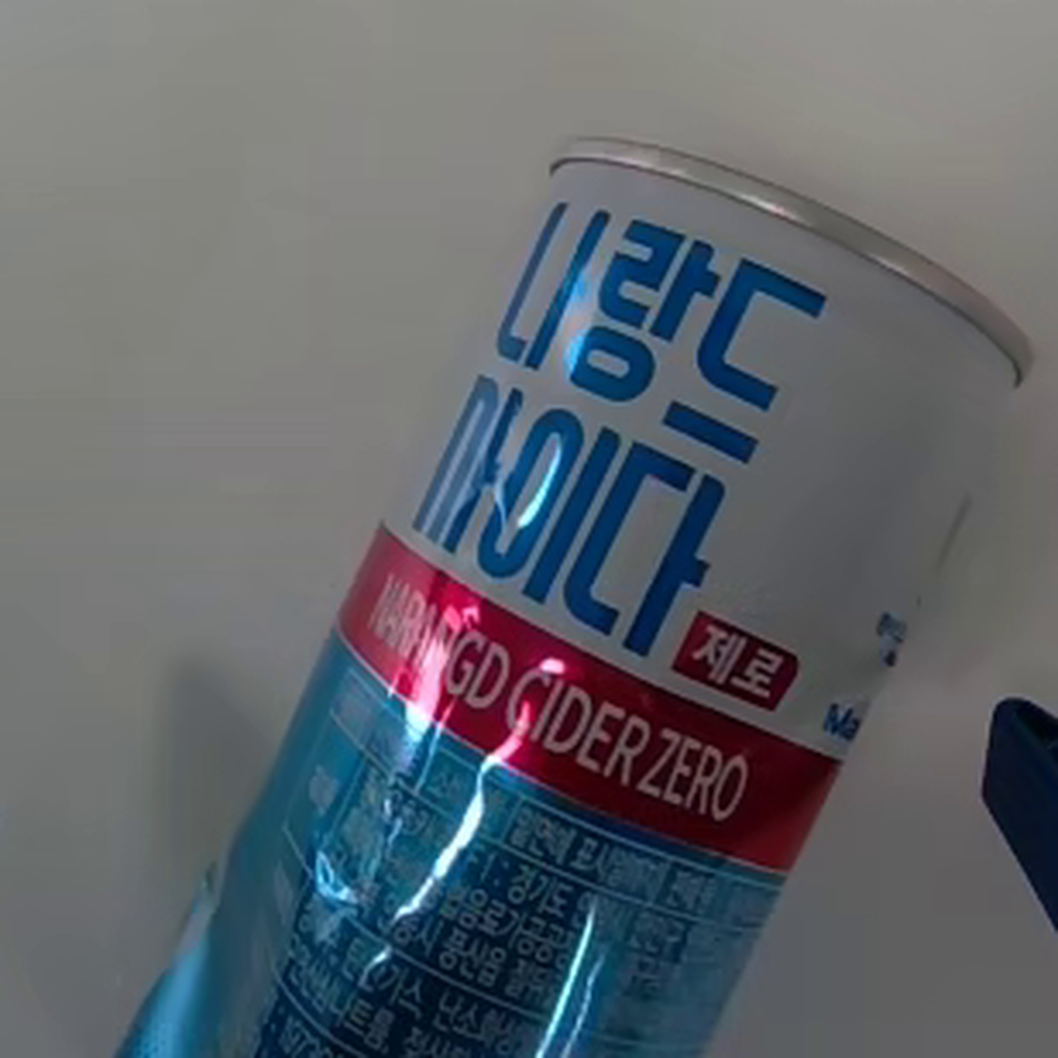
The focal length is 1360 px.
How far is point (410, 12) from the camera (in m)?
0.18
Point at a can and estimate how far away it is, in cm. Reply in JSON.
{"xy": [544, 812], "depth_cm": 10.8}
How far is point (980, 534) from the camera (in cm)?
15.1
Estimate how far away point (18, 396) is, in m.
0.18
